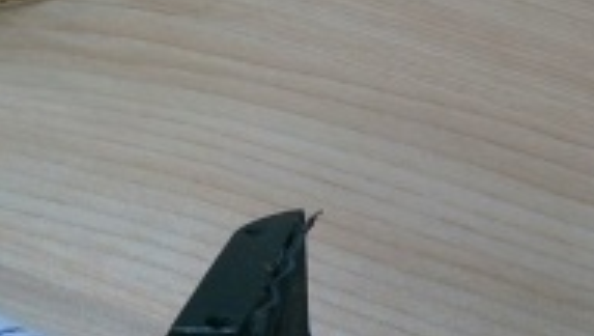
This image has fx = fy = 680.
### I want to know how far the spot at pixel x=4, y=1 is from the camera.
23.3 centimetres

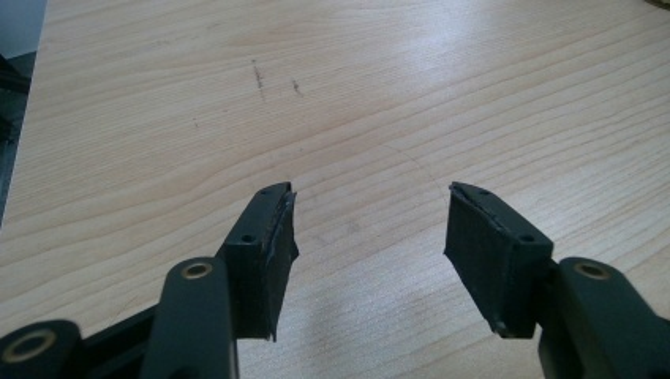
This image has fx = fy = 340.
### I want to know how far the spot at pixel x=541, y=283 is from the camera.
7.2 centimetres

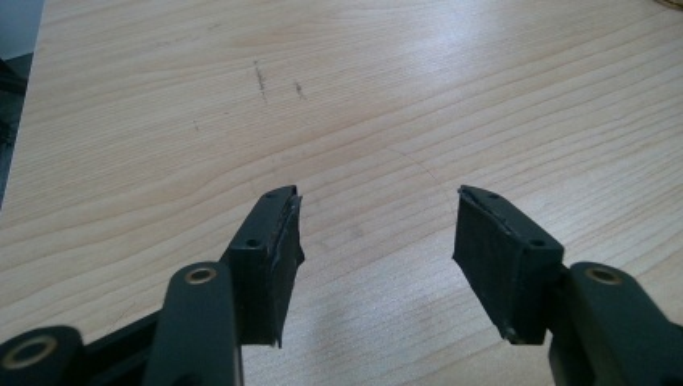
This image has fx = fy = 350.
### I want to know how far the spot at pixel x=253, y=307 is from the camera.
7.4 centimetres

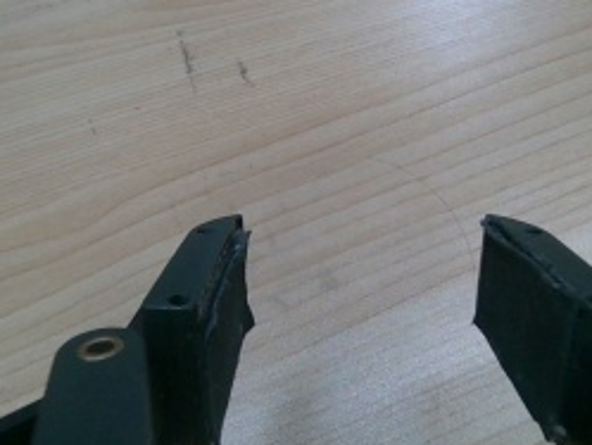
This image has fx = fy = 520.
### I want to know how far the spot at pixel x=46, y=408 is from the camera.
6.0 centimetres

